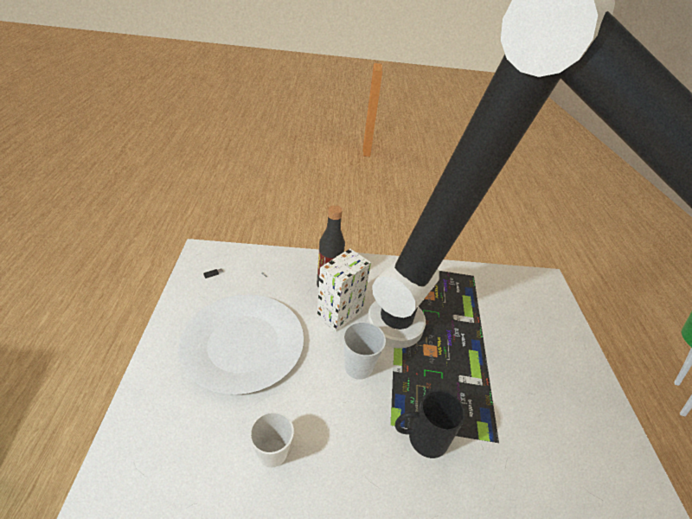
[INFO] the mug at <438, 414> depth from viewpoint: 79.2 cm
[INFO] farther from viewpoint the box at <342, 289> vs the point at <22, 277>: The point at <22, 277>
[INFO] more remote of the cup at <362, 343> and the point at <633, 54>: The cup at <362, 343>
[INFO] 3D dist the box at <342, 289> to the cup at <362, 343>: 12.5 cm
